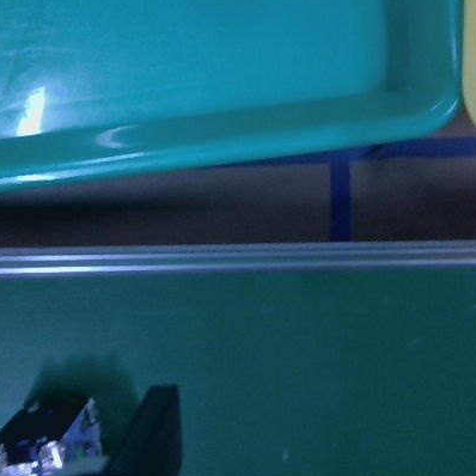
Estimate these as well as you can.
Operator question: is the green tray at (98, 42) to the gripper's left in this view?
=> yes
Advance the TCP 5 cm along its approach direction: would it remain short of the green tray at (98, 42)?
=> yes
